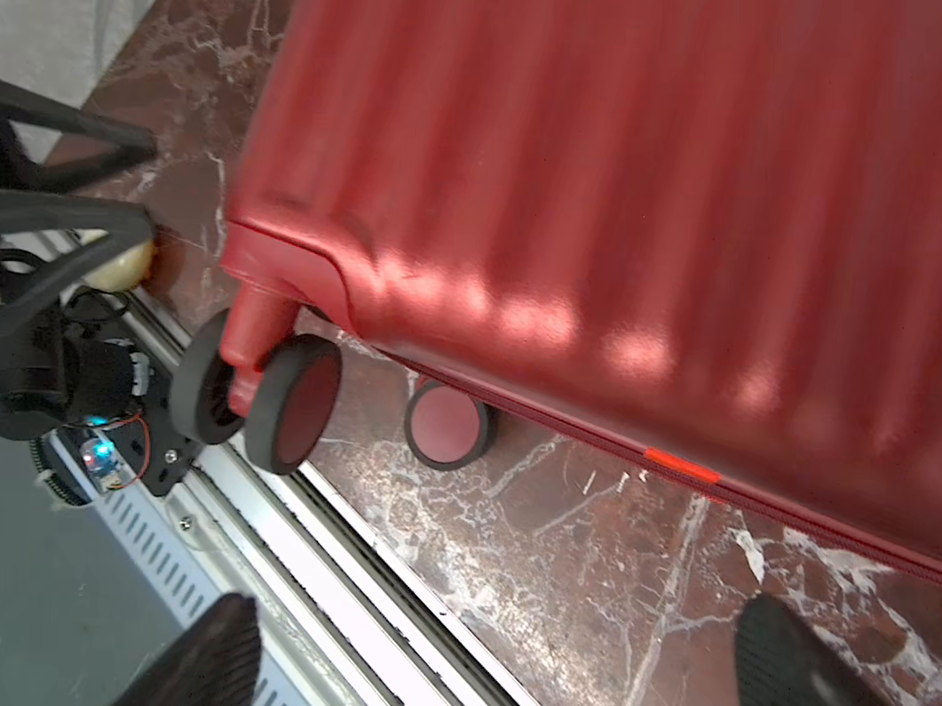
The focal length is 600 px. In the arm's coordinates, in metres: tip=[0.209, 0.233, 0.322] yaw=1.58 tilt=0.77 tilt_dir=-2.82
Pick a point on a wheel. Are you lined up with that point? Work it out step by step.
Wheel: pixel (302, 371)
Where the gripper would land if it went straight down: (638, 490)
Gap right in the image ≈ -0.110 m
Gap up in the image ≈ 0.051 m
Image right, in the arm's axes = (cos(yaw), sin(yaw)) = (cos(1.58), sin(1.58)) = (-0.009, 1.000)
Image up, in the arm's axes = (-sin(yaw), cos(yaw)) = (-1.000, -0.009)
Move = gap right × image right + gap up × image up = -0.110 × (-0.009, 1.000) + 0.051 × (-1.000, -0.009) = (-0.050, -0.110) m
Target = tip + move = (0.209, 0.233) + (-0.050, -0.110) = (0.159, 0.123) m
Distance to move = √((-0.050)² + (-0.110)²) = 0.121 m
Lined up (within 0.02 m)? 0.121 ≥ 0.02, so no
